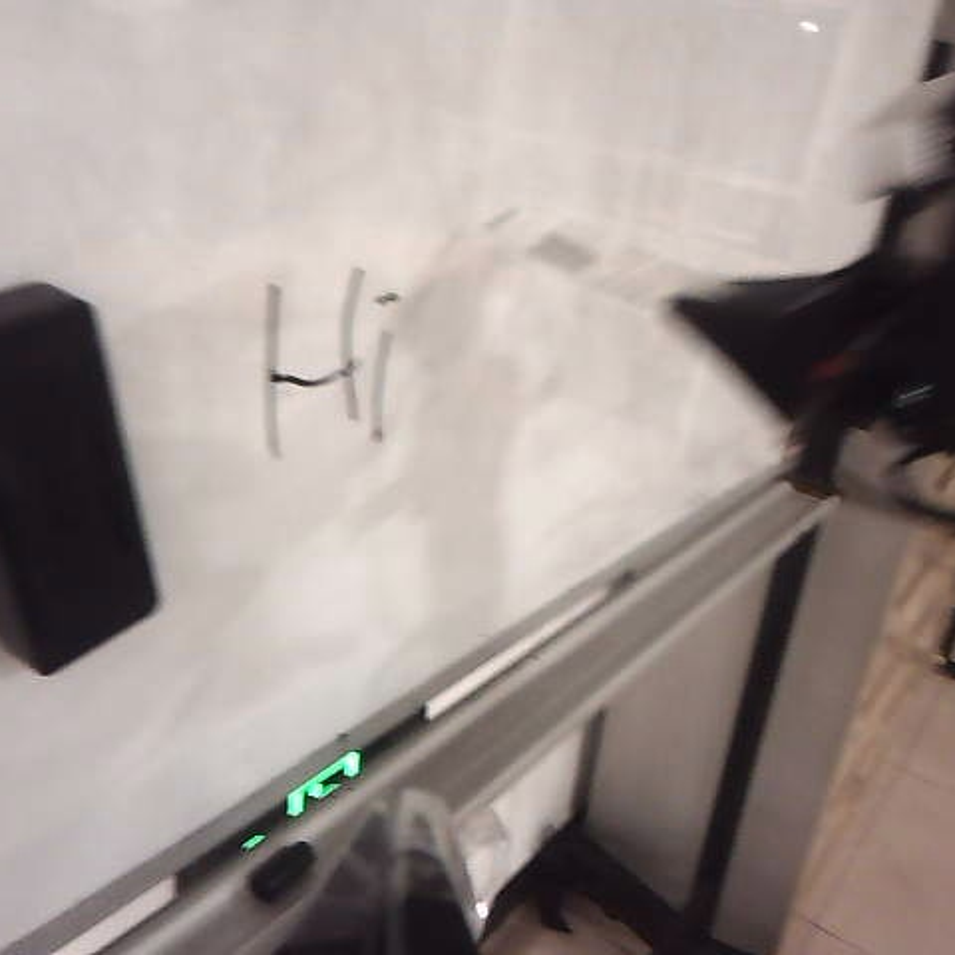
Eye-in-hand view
Operator: remaining fingertip advance to the black eraser at (22, 468), in metres? Digits only.
Robot: 0.177
Operator: How far left/right must the TCP travel to sit in line with the black eraser at (22, 468), in metres? Digits only. Positive means right.
Robot: -0.131
